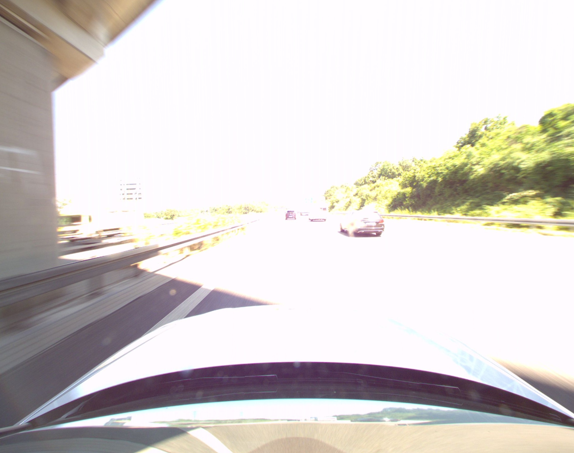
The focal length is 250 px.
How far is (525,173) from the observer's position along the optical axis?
1919cm

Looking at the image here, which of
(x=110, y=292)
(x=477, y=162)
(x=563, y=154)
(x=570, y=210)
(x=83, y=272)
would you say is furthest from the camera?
(x=477, y=162)

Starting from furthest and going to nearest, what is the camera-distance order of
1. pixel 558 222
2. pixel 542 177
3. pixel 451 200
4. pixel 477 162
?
pixel 451 200, pixel 477 162, pixel 542 177, pixel 558 222

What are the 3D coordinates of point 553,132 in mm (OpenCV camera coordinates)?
(21645, -7584, 19771)

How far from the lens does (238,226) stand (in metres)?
16.3

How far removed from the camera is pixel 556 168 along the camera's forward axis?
55.6 feet

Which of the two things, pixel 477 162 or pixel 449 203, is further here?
pixel 449 203

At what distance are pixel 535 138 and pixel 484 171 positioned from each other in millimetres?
5444

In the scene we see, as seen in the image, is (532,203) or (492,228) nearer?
(492,228)

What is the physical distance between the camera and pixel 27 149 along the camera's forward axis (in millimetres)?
4122

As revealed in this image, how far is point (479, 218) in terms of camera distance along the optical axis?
57.6 ft

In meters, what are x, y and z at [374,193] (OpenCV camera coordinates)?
(20.81, -8.00, 59.70)

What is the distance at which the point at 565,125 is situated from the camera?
1847 centimetres

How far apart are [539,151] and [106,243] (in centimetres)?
2887

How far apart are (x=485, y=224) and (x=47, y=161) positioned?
24418 millimetres

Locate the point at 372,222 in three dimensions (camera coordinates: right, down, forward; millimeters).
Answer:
(4253, -237, 12564)

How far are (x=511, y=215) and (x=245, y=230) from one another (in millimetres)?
18099

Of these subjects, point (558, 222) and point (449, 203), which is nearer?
point (558, 222)

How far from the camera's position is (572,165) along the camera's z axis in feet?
51.6

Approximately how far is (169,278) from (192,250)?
394 centimetres

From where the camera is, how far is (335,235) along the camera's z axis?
15.3 meters

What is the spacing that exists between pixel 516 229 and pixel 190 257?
693 inches

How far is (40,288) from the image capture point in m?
3.47
